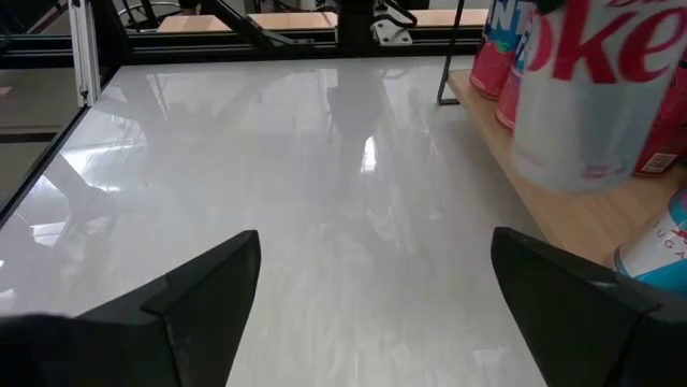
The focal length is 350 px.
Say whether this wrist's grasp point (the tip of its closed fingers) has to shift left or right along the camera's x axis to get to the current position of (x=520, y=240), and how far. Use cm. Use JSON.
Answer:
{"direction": "right", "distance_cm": 4.0}

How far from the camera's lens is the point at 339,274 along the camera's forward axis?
0.950 feet

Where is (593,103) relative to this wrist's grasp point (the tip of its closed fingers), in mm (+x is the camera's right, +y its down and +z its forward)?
(114, -63, 62)

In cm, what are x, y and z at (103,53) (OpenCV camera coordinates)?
(-35.0, -20.5, 50.2)

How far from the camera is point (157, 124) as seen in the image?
43.1 cm

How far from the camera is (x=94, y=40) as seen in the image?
0.470 metres

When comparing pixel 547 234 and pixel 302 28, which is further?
pixel 302 28

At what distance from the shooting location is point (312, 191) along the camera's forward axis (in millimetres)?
354

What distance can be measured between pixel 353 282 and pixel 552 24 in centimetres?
21.5

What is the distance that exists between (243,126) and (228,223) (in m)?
0.151

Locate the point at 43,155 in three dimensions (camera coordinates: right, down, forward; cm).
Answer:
(-33.8, -4.3, 38.8)

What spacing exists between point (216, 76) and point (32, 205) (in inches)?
10.90

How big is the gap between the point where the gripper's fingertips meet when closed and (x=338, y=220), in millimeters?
220

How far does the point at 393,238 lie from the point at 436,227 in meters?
0.043

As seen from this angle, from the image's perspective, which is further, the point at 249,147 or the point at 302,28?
the point at 302,28

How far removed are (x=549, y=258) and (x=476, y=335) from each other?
0.642 ft

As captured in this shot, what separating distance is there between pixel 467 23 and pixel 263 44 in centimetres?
33.6

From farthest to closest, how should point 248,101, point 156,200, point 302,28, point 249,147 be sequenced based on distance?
point 302,28 > point 248,101 > point 249,147 > point 156,200

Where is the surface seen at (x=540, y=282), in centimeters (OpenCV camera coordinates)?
(4.9, 2.2, 8.6)

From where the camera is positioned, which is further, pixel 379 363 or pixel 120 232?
pixel 120 232

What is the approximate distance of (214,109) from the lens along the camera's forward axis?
1.486 feet

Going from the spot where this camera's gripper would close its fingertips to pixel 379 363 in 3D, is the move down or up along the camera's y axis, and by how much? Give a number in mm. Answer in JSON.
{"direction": "down", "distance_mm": 100}

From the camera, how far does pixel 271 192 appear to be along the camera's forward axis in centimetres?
35.2

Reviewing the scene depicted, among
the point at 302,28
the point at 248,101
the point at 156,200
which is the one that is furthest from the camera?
the point at 302,28

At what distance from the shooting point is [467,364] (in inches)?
9.49

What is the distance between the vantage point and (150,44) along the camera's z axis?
541 millimetres

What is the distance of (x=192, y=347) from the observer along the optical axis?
0.214 ft
